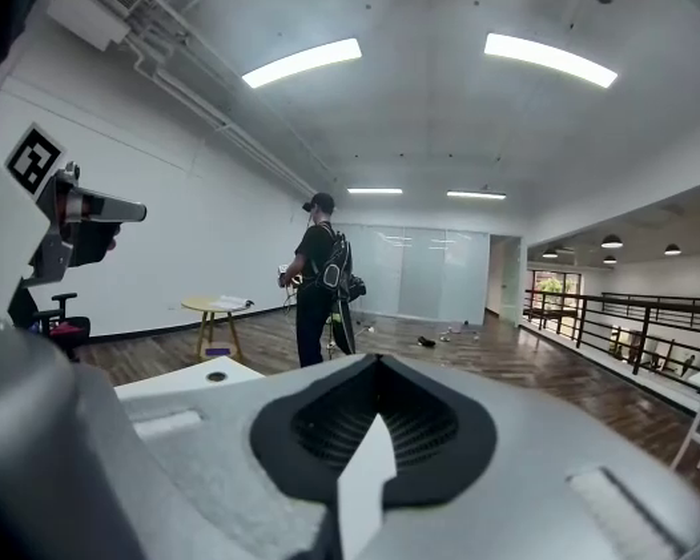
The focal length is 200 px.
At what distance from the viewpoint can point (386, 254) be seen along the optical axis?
15.700ft

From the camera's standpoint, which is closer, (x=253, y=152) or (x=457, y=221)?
(x=253, y=152)

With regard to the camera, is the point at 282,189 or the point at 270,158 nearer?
the point at 270,158

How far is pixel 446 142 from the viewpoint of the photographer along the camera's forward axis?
288.0 centimetres

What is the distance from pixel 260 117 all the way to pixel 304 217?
2367 millimetres

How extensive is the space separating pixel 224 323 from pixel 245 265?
3.309 feet

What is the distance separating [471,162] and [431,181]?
1.087 metres

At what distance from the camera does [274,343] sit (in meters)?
2.568

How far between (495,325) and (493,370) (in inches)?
105.31

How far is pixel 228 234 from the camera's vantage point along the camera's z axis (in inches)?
113.26

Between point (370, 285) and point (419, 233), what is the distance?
173.9 cm

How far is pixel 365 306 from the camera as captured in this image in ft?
16.215

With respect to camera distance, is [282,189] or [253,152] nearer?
[253,152]

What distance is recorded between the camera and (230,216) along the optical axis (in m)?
2.857

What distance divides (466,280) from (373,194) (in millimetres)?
3141

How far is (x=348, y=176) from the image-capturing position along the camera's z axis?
4.646m

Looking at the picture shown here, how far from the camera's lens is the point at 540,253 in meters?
3.813

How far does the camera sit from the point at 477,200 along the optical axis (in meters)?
4.004

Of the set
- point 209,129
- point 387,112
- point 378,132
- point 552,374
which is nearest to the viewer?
point 552,374

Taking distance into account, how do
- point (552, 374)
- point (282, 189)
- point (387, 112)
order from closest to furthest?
point (552, 374) < point (387, 112) < point (282, 189)

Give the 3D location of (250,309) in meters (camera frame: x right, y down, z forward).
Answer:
(-1.793, 0.540, 3.537)

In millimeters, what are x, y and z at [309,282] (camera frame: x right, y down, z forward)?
(-273, 19, 1360)

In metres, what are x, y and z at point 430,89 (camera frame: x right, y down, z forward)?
(0.991, -2.533, 1.871)
